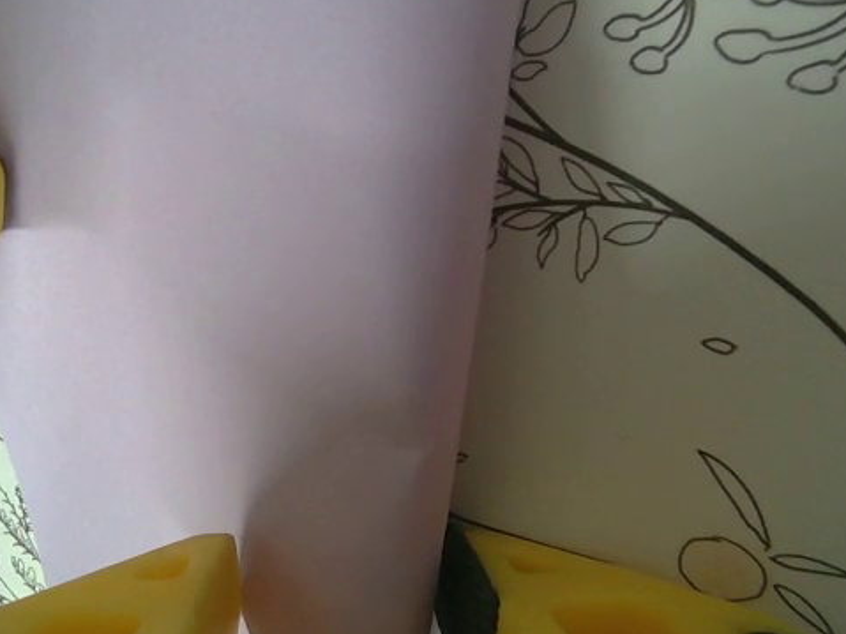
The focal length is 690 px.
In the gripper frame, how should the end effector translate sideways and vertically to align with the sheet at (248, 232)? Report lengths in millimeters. Left: 13 millimeters, up: 43 millimeters
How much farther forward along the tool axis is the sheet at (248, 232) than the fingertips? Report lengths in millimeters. Approx. 11 millimeters
